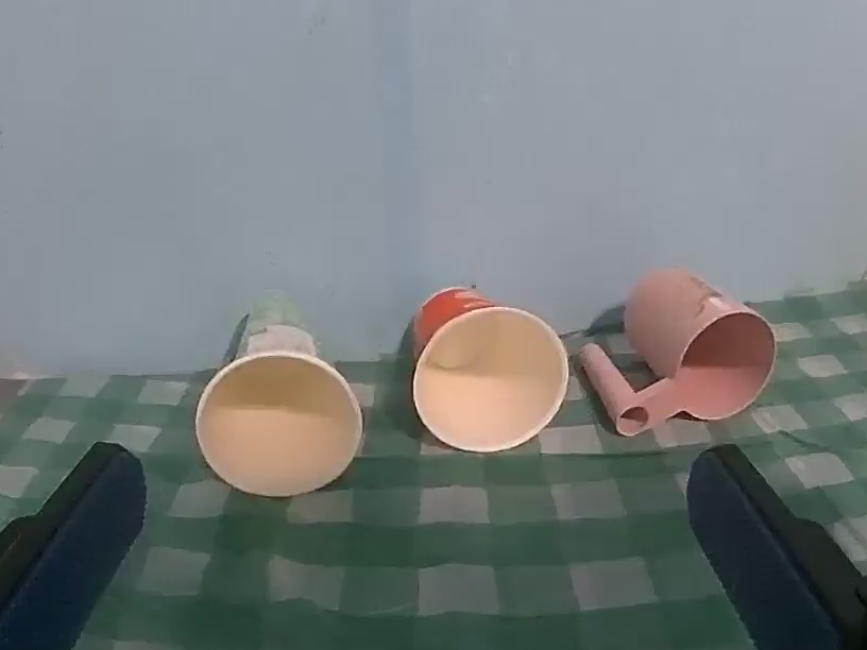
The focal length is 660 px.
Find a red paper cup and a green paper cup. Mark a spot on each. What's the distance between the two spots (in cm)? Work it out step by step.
Red paper cup: pixel (487, 377), depth ~ 39.8 cm
Green paper cup: pixel (282, 407), depth ~ 37.4 cm
Offset in the image plane ~ 12.4 cm
Depth offset = 39.8 - 37.4 = 2.4 cm
Straight-line distance = sqrt(offset in the image plane**2 + depth offset**2) = sqrt(12.4**2 + 2.4**2) = 12.6 cm
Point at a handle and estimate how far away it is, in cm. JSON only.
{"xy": [634, 410], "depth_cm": 36.6}
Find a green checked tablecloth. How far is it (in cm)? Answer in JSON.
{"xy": [418, 603], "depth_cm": 25.6}
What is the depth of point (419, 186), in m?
0.448
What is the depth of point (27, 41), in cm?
39.2
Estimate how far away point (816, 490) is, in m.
0.288
